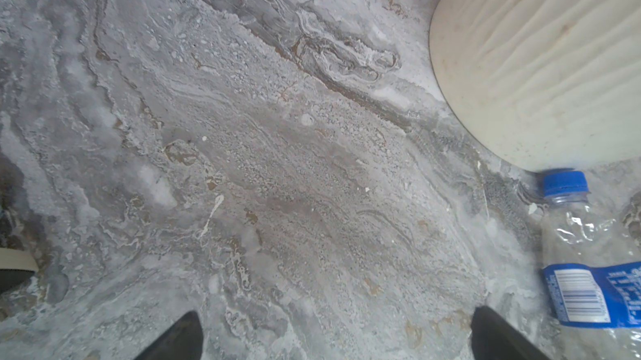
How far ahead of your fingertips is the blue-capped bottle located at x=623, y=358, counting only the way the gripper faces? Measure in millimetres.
Projected onto the approach axis, the distance from the fingertips to the blue-capped bottle located at x=623, y=358 comes to 45 mm.
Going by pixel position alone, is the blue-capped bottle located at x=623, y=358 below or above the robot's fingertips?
The blue-capped bottle located at x=623, y=358 appears below the robot's fingertips in the image.
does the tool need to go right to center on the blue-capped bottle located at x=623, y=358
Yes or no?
yes
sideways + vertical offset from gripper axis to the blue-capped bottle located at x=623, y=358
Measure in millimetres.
The in-plane displacement from the gripper axis to the blue-capped bottle located at x=623, y=358 amounts to 191 mm to the right and 98 mm down.
